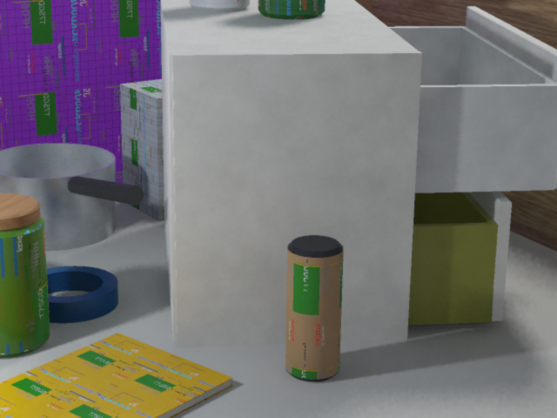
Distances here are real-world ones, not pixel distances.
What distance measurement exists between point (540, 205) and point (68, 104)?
2.802 feet

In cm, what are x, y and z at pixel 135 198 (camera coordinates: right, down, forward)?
(-16.0, -1.1, 129.6)

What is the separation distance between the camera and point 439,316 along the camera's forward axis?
122.9 cm

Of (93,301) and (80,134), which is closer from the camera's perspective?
(93,301)

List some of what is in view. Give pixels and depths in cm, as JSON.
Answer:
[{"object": "can", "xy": [313, 307], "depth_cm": 109.0}]

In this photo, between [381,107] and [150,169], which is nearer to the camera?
[381,107]

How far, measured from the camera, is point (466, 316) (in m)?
1.232

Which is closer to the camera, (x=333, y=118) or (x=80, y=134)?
(x=333, y=118)

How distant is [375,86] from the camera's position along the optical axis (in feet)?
3.695

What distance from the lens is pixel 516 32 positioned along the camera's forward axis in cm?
131.3

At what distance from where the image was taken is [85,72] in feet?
6.546

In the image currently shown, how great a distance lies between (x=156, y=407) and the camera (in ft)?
3.429

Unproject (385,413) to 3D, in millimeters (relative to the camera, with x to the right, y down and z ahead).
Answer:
(98, 186, 1061)

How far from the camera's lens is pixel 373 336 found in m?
1.210

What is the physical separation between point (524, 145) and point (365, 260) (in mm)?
199

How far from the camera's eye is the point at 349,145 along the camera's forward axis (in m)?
1.142

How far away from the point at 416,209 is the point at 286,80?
1.532 feet

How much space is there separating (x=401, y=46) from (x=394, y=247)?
203 mm
